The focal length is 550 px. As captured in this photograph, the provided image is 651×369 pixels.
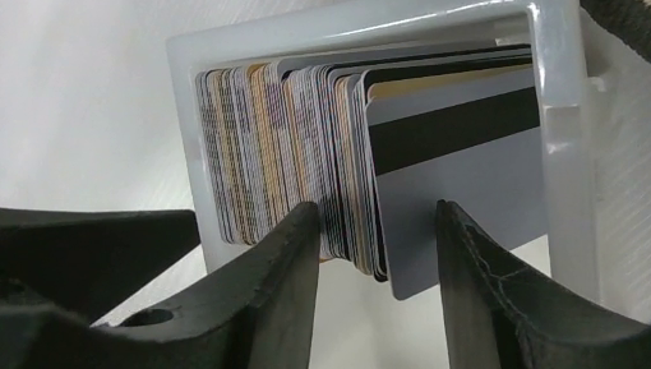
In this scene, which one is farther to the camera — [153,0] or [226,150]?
[153,0]

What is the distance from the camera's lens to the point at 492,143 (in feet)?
0.479

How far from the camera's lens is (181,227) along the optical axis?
0.228 metres

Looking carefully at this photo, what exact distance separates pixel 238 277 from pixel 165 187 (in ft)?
0.730

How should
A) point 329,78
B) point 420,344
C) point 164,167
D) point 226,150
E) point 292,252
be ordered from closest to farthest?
point 292,252, point 329,78, point 226,150, point 420,344, point 164,167

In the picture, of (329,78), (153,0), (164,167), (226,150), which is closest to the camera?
(329,78)

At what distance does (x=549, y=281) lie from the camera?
8.8cm

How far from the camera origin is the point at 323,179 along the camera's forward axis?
150 mm

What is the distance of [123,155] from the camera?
319 millimetres

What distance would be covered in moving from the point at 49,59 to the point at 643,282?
330 mm

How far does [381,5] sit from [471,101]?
0.034 m

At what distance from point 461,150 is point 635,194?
78mm

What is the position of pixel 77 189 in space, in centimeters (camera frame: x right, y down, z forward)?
(-14.8, 0.2, 35.1)

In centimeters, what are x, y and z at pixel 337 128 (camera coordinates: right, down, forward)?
(0.4, -1.5, 14.2)

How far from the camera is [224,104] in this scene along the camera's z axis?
6.53 inches

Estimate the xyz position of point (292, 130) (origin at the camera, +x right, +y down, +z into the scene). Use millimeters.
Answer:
(-8, -15, 153)

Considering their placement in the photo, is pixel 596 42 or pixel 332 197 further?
pixel 596 42

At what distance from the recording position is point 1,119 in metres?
0.378

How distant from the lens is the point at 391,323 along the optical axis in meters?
0.246

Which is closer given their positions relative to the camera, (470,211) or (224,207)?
(470,211)

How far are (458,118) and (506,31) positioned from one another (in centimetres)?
2.5

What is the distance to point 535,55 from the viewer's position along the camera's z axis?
118 millimetres

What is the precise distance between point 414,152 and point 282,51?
0.046 metres
